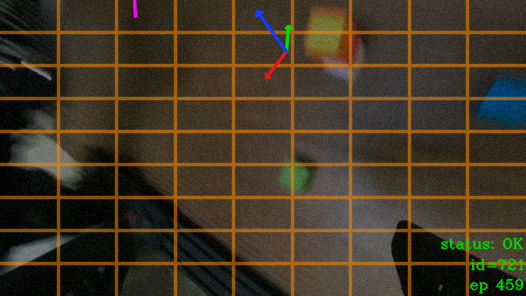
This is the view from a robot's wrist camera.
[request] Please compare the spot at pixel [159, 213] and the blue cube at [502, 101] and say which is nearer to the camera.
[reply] The blue cube at [502, 101].
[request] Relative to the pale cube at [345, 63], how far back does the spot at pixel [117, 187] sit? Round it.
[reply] About 18 cm.
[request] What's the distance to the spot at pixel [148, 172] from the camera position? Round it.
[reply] About 42 cm.
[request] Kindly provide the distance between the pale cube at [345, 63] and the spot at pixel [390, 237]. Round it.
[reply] About 16 cm.
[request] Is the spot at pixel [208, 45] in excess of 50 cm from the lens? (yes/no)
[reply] No.
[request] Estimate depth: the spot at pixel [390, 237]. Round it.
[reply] About 24 cm.
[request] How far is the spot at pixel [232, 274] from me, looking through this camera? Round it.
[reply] About 33 cm.
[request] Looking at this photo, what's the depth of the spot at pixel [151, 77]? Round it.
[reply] About 41 cm.
